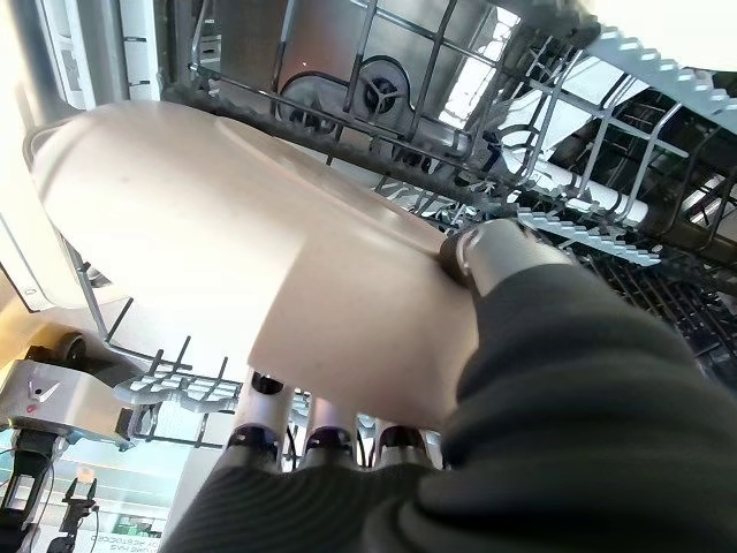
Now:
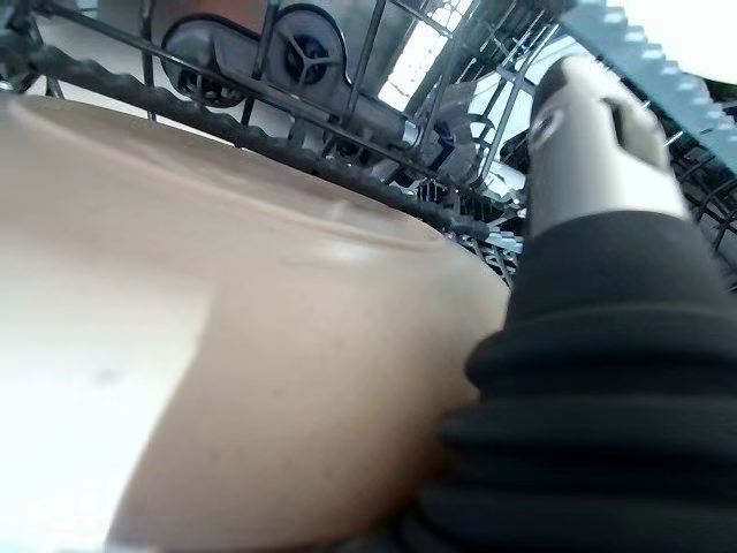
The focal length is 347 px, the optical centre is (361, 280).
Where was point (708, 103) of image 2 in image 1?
[710, 88]
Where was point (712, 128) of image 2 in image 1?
[721, 109]
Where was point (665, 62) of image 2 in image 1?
[659, 59]
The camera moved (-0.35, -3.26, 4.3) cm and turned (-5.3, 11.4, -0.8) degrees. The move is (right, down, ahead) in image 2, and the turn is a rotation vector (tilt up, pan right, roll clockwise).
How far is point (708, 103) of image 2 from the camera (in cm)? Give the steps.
Same point in image 1: (710, 88)
Lens distortion: small
With the camera's turn undone = (710, 88) rotated by (5.3, -11.4, 0.8) degrees = (608, 83)
Shift in x = 608 − 708 = -100 px
Pixels from centre = 608 − 361 = 247 px
Depth = (focal length × move right − pixels from centre × move ahead) / shift = (347 × (-0.35) − 247 × 4.3) / (-100) = (-121.45 − 1062.1) / (-100) = -1183.55 / (-100) = 11.8 cm
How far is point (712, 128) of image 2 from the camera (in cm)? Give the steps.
Same point in image 1: (721, 109)
Lens distortion: small
With the camera's turn undone = (721, 109) rotated by (5.3, -11.4, 0.8) degrees = (615, 103)
Shift in x = 615 − 712 = -97 px
Pixels from centre = 615 − 361 = 254 px
Depth = (focal length × move right − pixels from centre × move ahead) / shift = (347 × (-0.35) − 254 × 4.3) / (-97) = (-121.45 − 1092.2) / (-97) = -1213.65 / (-97) = 12.5 cm
